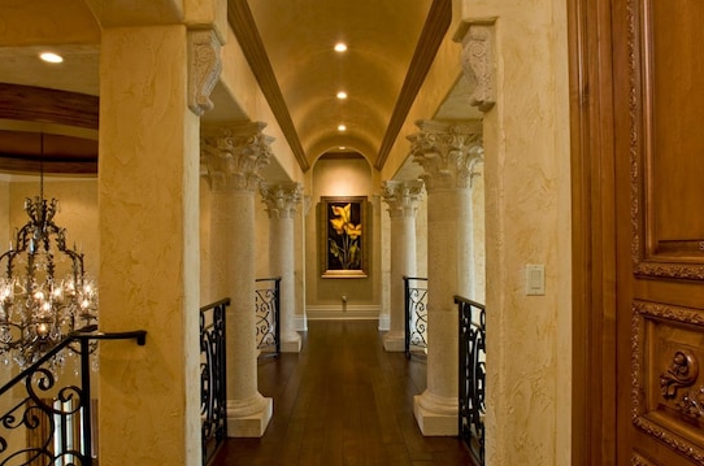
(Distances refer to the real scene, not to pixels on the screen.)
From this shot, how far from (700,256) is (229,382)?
3.25m

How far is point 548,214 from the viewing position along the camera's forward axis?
201 centimetres

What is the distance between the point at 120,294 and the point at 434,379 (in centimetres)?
261

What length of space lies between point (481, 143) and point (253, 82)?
2.01m

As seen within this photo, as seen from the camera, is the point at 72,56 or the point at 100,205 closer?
the point at 100,205

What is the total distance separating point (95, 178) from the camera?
715cm

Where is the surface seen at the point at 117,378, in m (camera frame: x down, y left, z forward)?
(0.70, 1.12, 1.99)

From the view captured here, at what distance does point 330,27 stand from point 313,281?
6.32 meters

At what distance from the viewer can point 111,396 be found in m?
1.98

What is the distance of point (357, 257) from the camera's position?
9664 mm

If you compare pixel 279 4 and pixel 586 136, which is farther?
pixel 279 4

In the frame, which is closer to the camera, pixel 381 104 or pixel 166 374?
pixel 166 374

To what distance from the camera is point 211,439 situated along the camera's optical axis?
3275 mm

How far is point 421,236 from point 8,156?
7.25 meters

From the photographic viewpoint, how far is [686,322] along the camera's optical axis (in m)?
1.32

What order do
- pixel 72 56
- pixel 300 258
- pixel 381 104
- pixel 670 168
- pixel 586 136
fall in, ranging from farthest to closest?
pixel 300 258 > pixel 381 104 > pixel 72 56 > pixel 586 136 > pixel 670 168

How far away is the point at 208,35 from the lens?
82.5 inches

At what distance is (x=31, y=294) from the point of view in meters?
4.39

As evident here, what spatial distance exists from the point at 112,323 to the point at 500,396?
1853mm

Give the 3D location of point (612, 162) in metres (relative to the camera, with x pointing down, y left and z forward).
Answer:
(-0.26, -0.95, 1.64)

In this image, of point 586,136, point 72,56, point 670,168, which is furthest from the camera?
point 72,56

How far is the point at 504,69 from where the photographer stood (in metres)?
2.03

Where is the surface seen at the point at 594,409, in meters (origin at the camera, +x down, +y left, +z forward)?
(0.69, -0.94, 1.71)
